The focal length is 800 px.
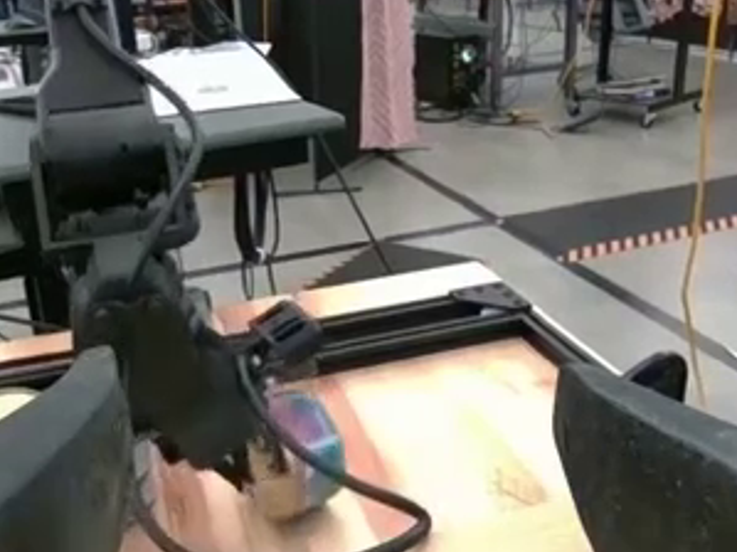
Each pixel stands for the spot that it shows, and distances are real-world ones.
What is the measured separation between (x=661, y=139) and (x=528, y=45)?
1.610 metres

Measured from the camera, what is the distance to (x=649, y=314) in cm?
264.1

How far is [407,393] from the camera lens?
0.703m

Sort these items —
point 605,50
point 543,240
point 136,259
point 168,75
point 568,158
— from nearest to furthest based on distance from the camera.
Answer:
1. point 136,259
2. point 168,75
3. point 543,240
4. point 568,158
5. point 605,50

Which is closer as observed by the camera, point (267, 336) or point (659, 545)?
point (659, 545)

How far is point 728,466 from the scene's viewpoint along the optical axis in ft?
0.258

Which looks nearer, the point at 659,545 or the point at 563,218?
the point at 659,545

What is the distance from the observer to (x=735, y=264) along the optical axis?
117.06 inches

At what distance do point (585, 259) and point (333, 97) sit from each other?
54.44 inches

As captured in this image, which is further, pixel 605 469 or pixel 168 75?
pixel 168 75

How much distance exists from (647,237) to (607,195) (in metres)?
0.502

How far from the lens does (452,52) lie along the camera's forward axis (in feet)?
16.254

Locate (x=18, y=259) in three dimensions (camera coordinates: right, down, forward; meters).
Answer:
(-0.413, -0.019, 0.900)

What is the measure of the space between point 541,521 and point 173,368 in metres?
0.292

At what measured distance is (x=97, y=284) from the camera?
1.230 ft

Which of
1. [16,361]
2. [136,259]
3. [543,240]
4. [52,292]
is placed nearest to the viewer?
[136,259]

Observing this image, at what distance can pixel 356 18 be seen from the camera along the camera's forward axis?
361.1cm

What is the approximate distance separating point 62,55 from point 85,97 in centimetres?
3.3

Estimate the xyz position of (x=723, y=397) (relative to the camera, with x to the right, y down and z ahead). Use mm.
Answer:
(919, 318, 2217)

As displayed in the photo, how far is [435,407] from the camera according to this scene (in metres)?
0.683

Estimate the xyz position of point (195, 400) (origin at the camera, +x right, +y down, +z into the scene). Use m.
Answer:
(-0.091, 0.065, 0.411)

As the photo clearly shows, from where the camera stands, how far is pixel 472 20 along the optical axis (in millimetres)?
5029

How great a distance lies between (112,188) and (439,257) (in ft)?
8.798
